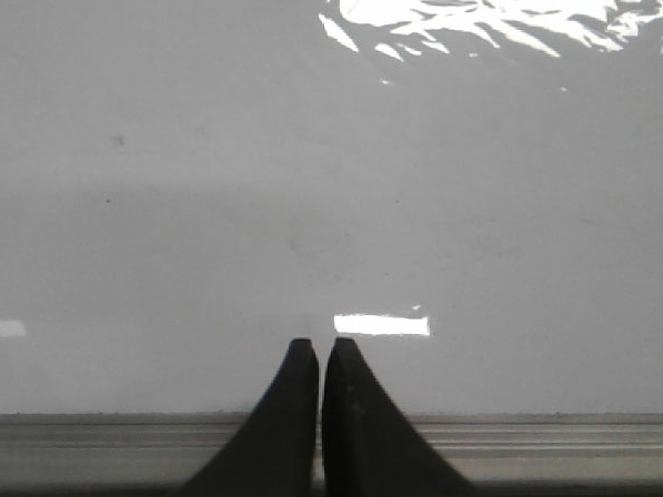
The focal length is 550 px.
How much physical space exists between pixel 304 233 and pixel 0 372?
88 millimetres

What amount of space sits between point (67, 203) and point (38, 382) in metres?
0.05

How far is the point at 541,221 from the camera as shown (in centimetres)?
15.9

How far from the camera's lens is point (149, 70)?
0.509ft

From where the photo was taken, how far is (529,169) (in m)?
0.16

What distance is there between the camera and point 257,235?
153 millimetres

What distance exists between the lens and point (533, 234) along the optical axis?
0.16 metres

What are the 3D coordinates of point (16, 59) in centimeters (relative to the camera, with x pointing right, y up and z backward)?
(-8.9, 5.4, -15.3)

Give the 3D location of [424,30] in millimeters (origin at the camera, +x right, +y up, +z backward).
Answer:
(28, 65, -161)

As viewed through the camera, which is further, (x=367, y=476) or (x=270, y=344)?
(x=270, y=344)

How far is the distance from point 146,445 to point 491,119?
131 mm

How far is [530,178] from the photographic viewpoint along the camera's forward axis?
0.16 m

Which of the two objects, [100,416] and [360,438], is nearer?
[360,438]

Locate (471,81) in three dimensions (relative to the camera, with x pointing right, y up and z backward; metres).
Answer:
(0.041, 0.049, -0.159)

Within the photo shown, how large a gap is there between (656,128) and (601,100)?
1.8 cm

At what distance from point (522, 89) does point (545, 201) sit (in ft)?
0.11

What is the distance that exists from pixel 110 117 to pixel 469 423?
13.2 cm

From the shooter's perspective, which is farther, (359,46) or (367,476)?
(359,46)

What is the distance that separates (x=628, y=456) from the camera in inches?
6.26

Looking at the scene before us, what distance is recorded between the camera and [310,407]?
86 millimetres

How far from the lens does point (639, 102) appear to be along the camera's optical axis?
0.533ft
